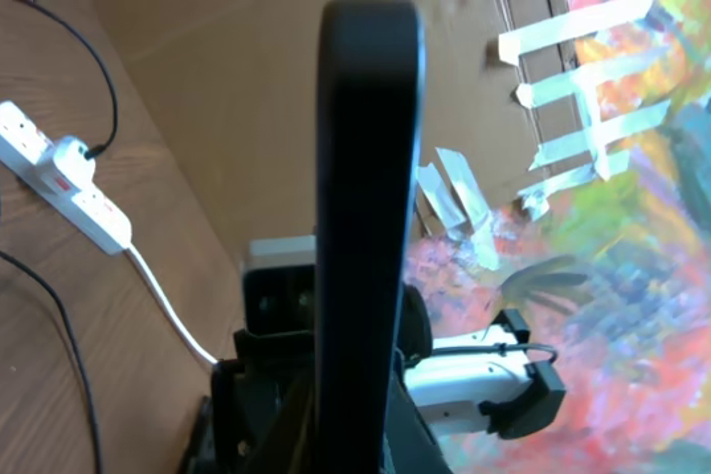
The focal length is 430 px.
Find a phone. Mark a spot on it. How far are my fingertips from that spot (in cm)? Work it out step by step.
Where the fingertips would meet: at (326, 391), depth ≈ 9.5 cm
Phone: at (370, 199), depth ≈ 4.7 cm
Forward = object depth − fingertip depth = 4.7 − 9.5 = -4.8 cm
Right of the fingertips ≈ 0.5 cm
Down from the fingertips ≈ -3.8 cm
Distance = √(forward² + right² + down²) = √((-4.8)² + 0.5² + (-3.8)²) = 6.1 cm
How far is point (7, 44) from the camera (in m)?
0.526
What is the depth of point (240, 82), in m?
0.869
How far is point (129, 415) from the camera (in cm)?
46.6
